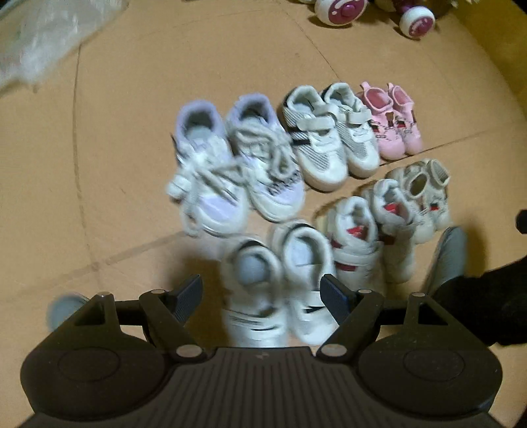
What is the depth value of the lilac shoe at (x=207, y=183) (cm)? Estimated at 27.1 cm.
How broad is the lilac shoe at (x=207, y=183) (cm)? That'd be about 7.9 cm.
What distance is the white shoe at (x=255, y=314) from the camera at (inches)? 10.7 in.
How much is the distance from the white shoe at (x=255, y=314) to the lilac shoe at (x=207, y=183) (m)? The distance is about 0.160 m.
